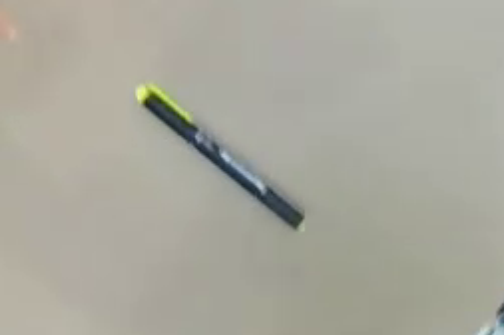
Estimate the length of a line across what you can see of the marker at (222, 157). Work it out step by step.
Actual span ≈ 13.2 cm
Opposite edges: (139, 87), (302, 224)
Span in pixels = √((302 − 139)² + (224 − 87)²) = 213 px
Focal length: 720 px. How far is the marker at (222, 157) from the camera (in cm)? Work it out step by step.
Depth = focal length × actual span ÷ span in pixels = 720 × 13.2 ÷ 213 = 44.6 cm
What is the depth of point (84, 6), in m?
0.446
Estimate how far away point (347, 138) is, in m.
0.438
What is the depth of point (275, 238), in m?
0.450
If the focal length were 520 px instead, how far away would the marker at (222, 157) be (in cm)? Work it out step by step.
Depth = focal length × actual span ÷ span in pixels = 520 × 13.2 ÷ 213 = 32.2 cm
